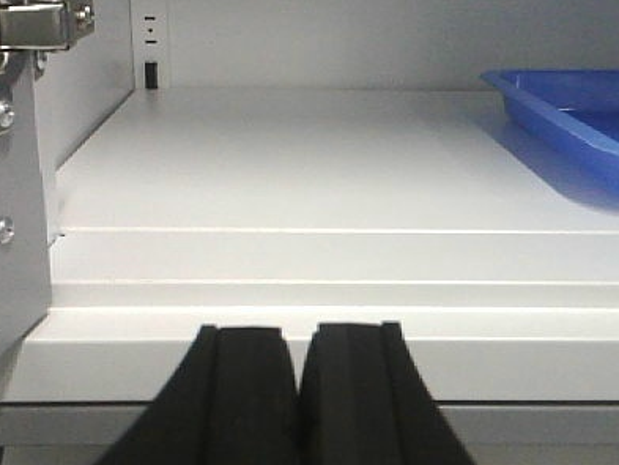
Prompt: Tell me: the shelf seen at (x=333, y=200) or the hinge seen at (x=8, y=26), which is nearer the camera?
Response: the hinge

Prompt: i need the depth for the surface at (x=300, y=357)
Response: 261 millimetres

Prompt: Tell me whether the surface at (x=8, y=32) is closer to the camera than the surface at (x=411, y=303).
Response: yes

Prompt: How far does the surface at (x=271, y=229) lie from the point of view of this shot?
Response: 345 millimetres

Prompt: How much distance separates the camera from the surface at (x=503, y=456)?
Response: 294 millimetres

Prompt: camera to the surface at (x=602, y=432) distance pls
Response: 292 millimetres

